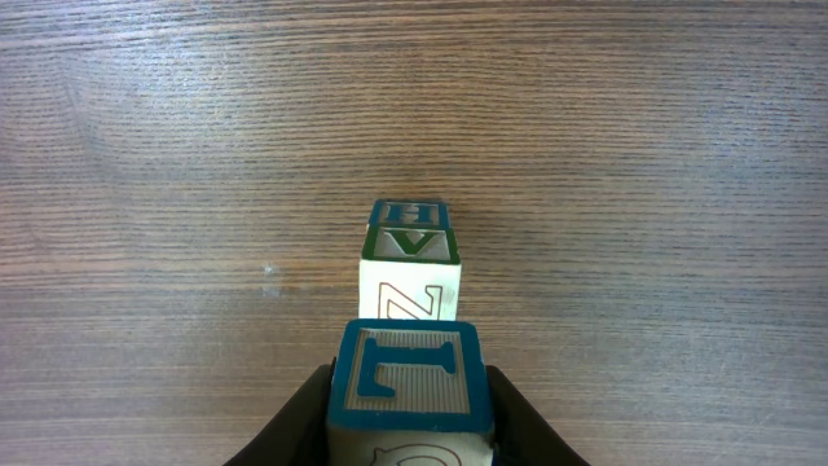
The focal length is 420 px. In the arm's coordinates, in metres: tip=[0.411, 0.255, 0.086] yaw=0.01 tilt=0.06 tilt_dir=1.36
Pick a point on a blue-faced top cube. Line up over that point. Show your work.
Blue-faced top cube: at (418, 214)
Where the gripper would land: (408, 307)
Error right in the image ~ 0.003 m
Error up in the image ~ 0.016 m
Image right, in the arm's axes = (cos(yaw), sin(yaw)) = (cos(0.01), sin(0.01)) = (1.000, 0.010)
Image up, in the arm's axes = (-sin(yaw), cos(yaw)) = (-0.010, 1.000)
Move = error right * image right + error up * image up = 0.003 * (1.000, 0.010) + 0.016 * (-0.010, 1.000) = (0.003, 0.016) m
Target = tip + move = (0.411, 0.255) + (0.003, 0.016) = (0.414, 0.271) m
Length of the move = sqrt(0.003**2 + 0.016**2) = 0.016 m
Lined up to begin with (within 0.02 m)? 0.016 < 0.02, so yes
